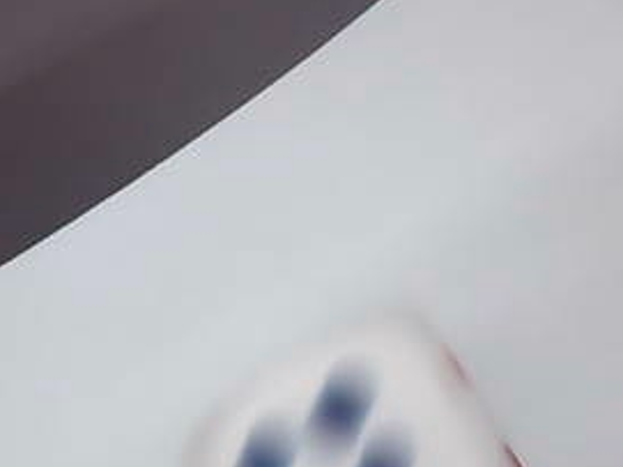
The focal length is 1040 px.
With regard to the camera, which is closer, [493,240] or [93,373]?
[93,373]

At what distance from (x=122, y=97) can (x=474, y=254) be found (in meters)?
0.559

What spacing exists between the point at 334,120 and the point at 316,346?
0.399 ft

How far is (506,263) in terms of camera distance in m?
0.432

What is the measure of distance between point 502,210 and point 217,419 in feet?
0.514

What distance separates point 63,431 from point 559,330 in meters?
0.195

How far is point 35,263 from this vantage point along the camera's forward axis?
0.421m

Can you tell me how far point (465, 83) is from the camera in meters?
0.497

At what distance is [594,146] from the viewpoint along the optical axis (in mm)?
476

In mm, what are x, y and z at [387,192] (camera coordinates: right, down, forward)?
(33, -18, 454)

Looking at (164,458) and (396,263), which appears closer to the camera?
(164,458)

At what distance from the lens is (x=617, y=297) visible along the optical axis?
0.423 m

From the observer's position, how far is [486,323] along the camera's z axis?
0.413 m

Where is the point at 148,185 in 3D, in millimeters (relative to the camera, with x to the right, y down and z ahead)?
(-70, -21, 450)

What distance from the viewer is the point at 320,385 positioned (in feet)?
1.279

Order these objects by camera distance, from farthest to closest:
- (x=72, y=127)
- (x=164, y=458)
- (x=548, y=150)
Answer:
(x=72, y=127) → (x=548, y=150) → (x=164, y=458)

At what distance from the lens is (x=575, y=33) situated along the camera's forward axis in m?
0.521

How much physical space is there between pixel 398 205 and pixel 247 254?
0.070m

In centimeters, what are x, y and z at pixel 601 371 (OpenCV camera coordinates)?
(11.1, 5.3, 40.1)

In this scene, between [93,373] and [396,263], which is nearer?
[93,373]

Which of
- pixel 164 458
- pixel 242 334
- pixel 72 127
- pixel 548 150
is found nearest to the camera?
pixel 164 458

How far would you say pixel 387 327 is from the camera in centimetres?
40.8

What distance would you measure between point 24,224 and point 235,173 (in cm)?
52.9
